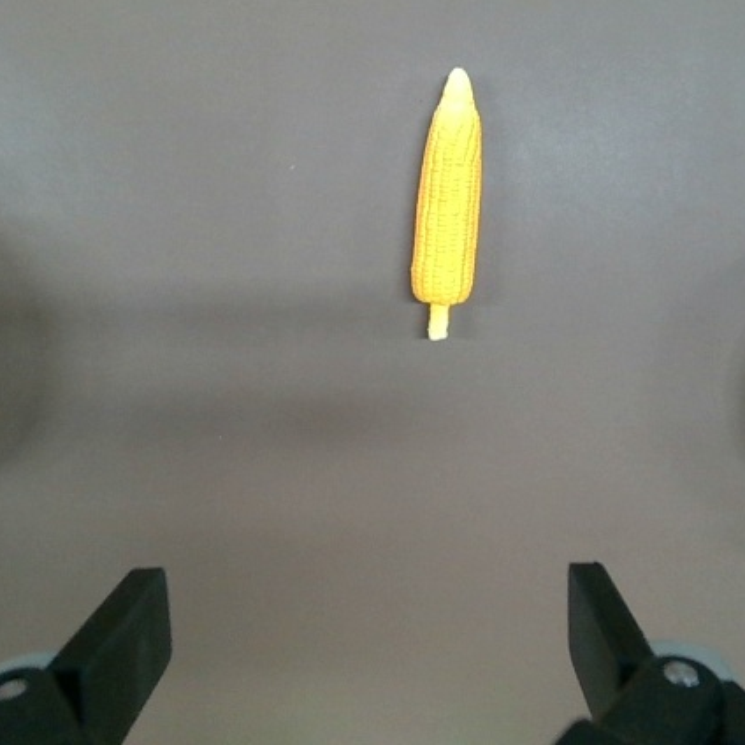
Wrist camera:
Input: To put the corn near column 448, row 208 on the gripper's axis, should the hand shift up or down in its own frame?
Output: up
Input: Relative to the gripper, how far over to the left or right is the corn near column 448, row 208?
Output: 4.0cm to the right
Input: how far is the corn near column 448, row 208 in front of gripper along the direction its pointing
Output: approximately 37.0cm
